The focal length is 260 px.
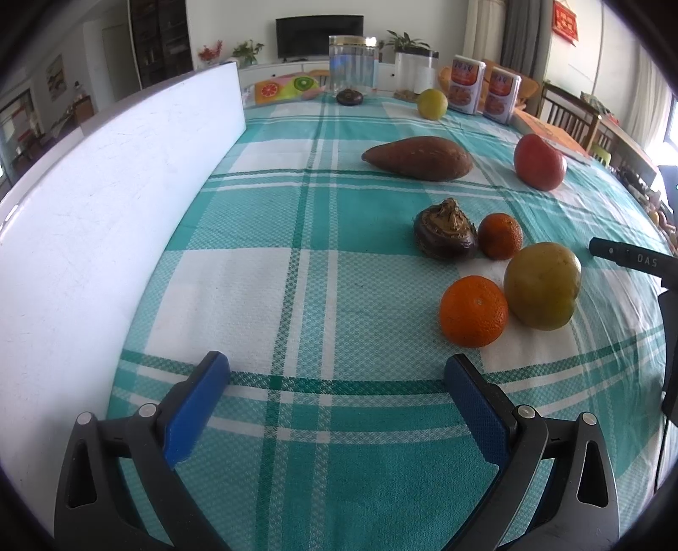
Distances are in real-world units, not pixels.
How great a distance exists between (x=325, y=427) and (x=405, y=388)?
0.039 meters

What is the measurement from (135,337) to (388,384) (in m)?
0.138

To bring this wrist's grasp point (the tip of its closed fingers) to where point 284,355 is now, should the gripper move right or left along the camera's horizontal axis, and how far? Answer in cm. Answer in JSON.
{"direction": "left", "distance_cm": 2.3}

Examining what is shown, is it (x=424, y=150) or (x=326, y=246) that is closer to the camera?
(x=326, y=246)

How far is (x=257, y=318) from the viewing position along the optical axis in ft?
0.413

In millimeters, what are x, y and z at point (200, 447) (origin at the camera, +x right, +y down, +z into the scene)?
(-59, 72, 85)

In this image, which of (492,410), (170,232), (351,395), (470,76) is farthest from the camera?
(470,76)

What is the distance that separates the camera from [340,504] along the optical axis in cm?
7.5

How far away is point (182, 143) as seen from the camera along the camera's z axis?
0.517 ft

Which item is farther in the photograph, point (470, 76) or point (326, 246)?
point (470, 76)

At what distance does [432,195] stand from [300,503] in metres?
0.216

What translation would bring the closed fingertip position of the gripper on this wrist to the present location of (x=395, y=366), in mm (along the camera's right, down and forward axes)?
(27, 4, -18)

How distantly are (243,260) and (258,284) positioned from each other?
0.021 meters

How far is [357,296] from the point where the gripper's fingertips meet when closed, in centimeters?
2.9

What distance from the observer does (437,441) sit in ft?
0.295

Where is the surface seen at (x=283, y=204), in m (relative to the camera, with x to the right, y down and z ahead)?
(-0.038, -0.055, 0.182)

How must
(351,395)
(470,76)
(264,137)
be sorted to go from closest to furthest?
(351,395) → (264,137) → (470,76)

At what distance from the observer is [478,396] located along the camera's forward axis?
0.076 meters

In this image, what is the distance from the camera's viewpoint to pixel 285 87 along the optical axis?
1.157 feet

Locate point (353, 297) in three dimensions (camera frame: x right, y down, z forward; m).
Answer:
(0.009, 0.009, 0.135)

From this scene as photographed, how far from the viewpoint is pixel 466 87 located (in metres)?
0.340

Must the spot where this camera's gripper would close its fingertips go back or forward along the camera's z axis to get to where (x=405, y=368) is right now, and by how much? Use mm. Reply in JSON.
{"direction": "back", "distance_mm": 19}

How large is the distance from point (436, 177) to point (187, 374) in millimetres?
224

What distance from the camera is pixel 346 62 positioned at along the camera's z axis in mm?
346

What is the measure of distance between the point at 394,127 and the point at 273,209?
0.722 feet

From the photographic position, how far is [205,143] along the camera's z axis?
19.6 centimetres

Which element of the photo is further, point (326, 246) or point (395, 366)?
point (326, 246)
